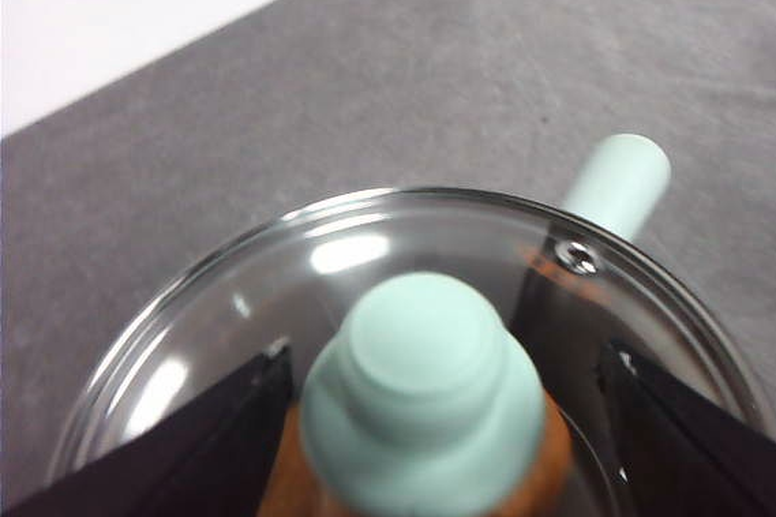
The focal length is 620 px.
At which pixel can you see a mint knob, and how far away, in meters? (Use 'not visible' if it's out of view.)
=> (419, 396), 0.104 metres
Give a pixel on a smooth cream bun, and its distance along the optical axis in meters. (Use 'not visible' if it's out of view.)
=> not visible
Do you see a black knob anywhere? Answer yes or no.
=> no
